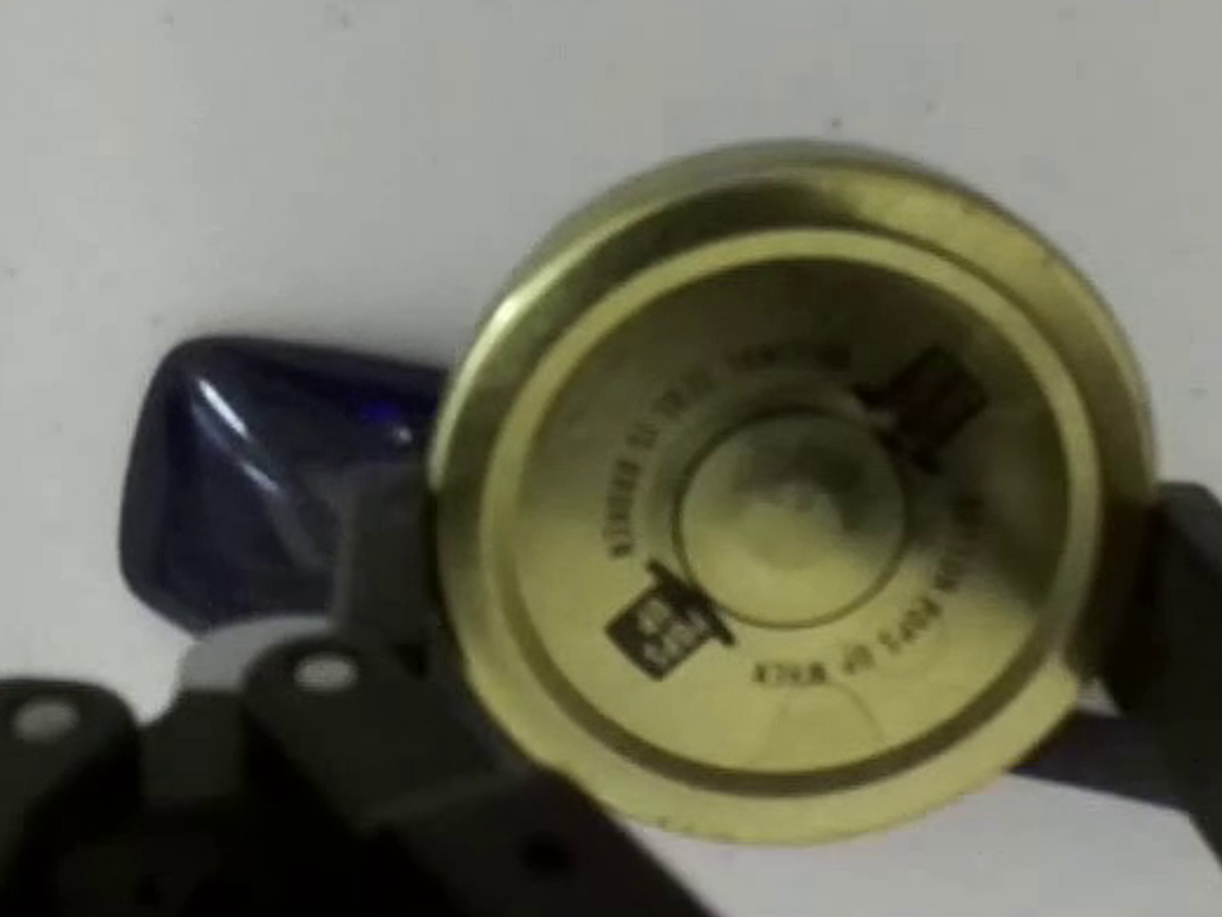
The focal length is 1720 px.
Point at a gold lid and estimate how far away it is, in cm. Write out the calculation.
Location: (793, 436)
Opposite edges: (441, 414), (1130, 575)
Size in pixels = sqrt((1130 - 441)^2 + (575 - 414)^2) = 708 px
Actual size: about 6.6 cm
Distance from the camera = focal length * actual size / size in pixels = 1720 * 6.6 / 708 = 16.0 cm
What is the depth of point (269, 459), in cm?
22.3
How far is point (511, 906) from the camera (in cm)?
9.0
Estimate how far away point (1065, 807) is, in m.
0.24
